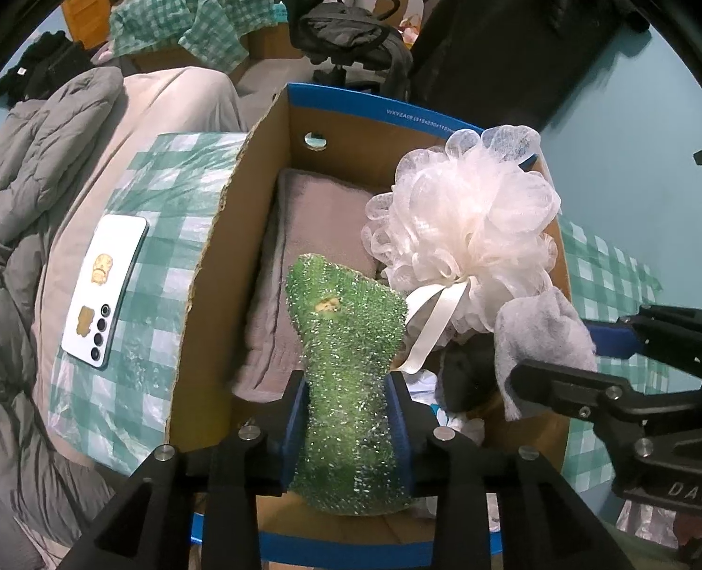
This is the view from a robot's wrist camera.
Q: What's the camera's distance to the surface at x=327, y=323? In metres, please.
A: Around 0.109 metres.
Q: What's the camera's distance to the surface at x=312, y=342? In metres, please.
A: Around 0.106 metres.
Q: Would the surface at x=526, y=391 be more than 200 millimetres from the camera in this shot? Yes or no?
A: No.
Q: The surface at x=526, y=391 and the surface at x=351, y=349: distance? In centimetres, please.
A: Around 7.7 centimetres.
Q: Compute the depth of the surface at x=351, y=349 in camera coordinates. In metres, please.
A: Around 0.106 metres.
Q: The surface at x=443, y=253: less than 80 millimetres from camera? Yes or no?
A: No.
